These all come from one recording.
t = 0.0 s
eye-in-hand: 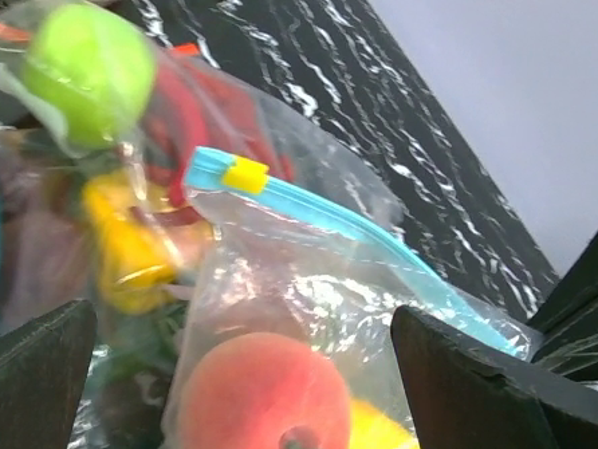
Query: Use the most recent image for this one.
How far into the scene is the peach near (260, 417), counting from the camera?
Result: about 0.204 m
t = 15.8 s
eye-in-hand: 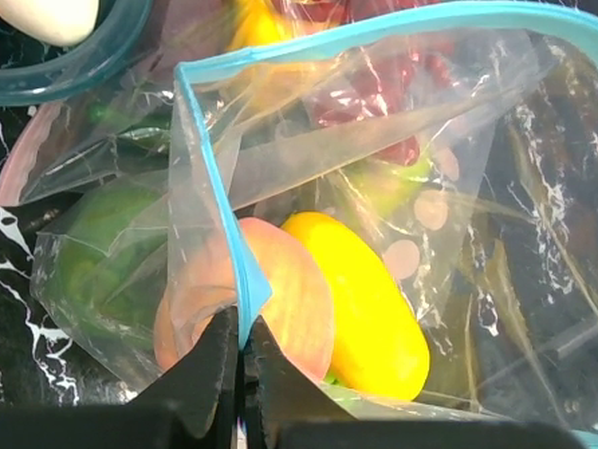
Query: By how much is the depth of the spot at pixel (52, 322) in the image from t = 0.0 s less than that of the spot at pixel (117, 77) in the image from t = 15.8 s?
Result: 0.138 m
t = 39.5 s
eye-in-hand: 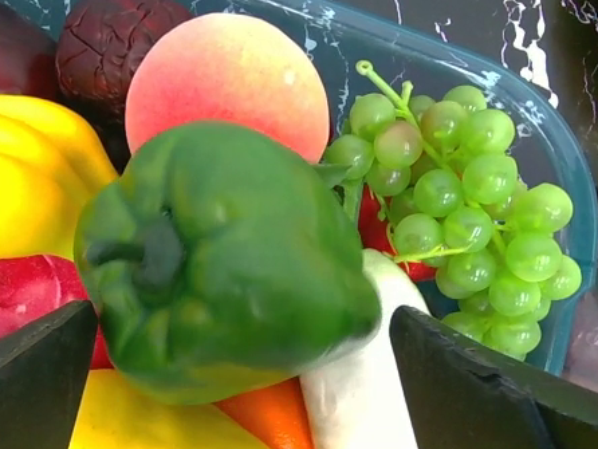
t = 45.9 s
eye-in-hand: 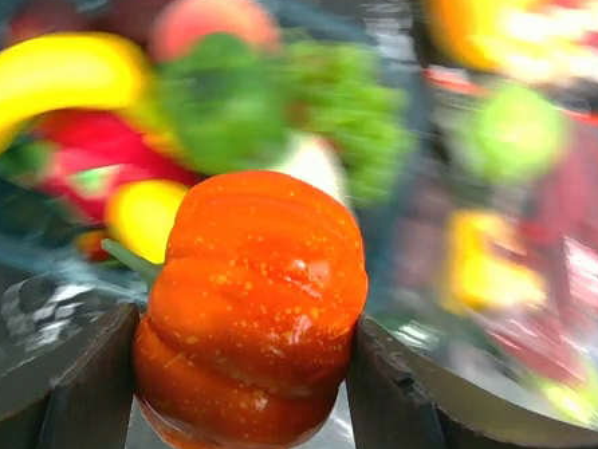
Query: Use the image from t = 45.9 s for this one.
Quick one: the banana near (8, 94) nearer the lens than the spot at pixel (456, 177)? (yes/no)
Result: yes
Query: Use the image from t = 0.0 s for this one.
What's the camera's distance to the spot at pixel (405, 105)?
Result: about 0.685 m
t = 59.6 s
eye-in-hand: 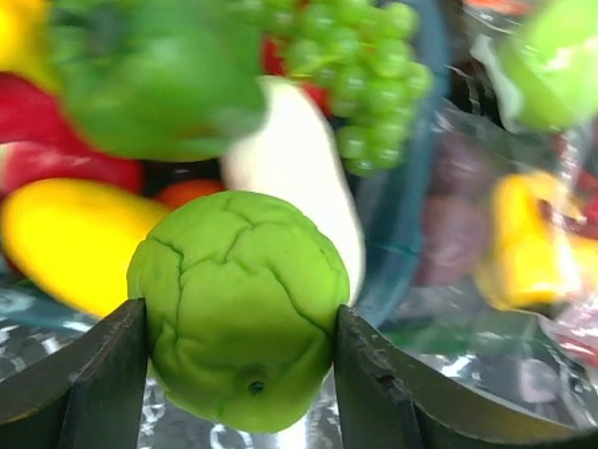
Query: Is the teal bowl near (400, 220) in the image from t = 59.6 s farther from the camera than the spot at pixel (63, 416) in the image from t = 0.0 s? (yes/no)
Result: yes
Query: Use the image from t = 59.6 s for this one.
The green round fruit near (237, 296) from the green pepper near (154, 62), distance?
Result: about 0.095 m
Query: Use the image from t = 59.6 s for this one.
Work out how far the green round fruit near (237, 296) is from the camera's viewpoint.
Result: about 0.127 m
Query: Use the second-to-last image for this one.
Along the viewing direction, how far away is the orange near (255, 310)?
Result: about 0.115 m
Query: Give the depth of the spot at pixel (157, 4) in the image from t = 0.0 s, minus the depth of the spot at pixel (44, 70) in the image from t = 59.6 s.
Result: 0.269 m
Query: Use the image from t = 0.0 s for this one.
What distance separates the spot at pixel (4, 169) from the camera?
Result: about 0.280 m
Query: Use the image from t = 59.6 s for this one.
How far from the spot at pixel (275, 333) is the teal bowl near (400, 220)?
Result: about 0.171 m
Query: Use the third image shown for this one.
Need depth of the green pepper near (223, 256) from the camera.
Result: about 0.123 m
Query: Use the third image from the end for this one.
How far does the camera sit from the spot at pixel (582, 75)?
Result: about 0.346 m
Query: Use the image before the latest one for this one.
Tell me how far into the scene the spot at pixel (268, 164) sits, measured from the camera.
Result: about 0.319 m
